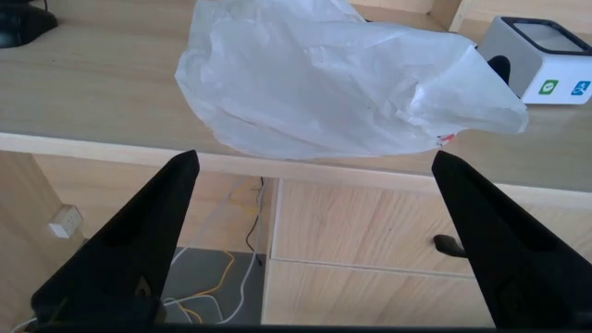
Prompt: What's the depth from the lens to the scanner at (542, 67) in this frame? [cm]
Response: about 33.1 centimetres

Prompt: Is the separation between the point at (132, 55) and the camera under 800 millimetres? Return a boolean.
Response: true

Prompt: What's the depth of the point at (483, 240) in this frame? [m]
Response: about 0.097 metres

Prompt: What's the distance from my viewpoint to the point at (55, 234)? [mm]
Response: about 1049 millimetres

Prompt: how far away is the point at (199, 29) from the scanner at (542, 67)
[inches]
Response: about 14.0 inches

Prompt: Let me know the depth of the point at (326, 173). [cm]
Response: about 25.0 centimetres

